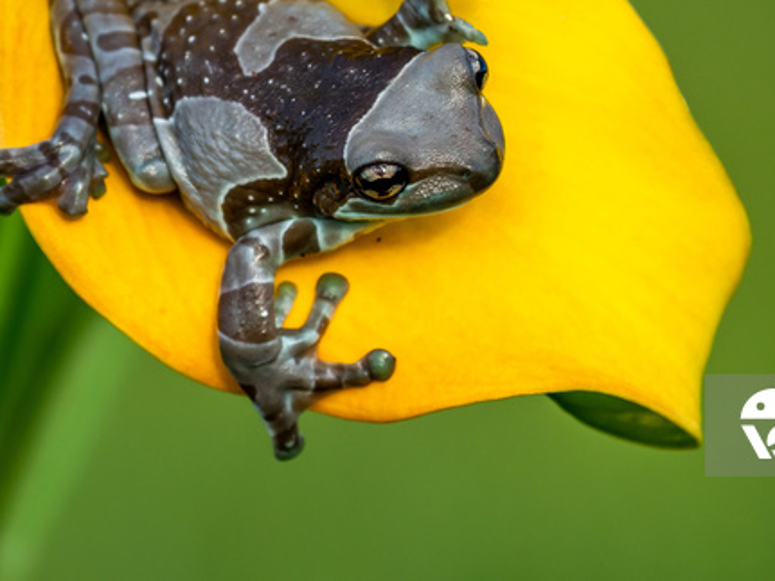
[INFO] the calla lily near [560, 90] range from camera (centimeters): 16.7
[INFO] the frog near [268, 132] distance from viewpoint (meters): 0.183
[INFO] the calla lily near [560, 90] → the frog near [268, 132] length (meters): 0.036
